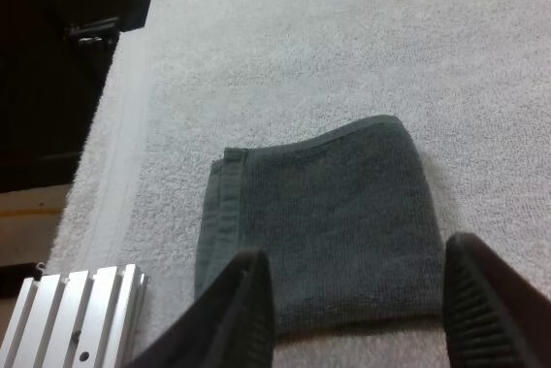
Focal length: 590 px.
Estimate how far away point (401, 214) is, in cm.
33.3
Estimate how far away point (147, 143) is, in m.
0.429
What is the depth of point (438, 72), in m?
0.431
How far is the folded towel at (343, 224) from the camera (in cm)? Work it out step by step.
True size ≈ 14.2 cm
Opposite edges: (198, 247), (434, 211)
Size in pixels = sqrt((434 - 198)^2 + (247 - 211)^2) = 239 px
Depth = focal length * true size / size in pixels = 590 * 14.2 / 239 = 35.1 cm
